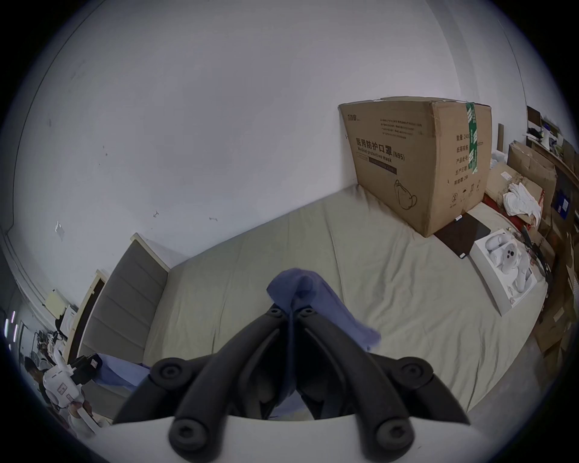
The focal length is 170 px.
<question>large cardboard box visible? True or false?</question>
<answer>true</answer>
<question>So how far is the spot at pixel (241, 198) from the spot at pixel (422, 121) (inches)?</question>
<answer>36.0 inches</answer>
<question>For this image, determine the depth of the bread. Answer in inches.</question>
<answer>not in view</answer>
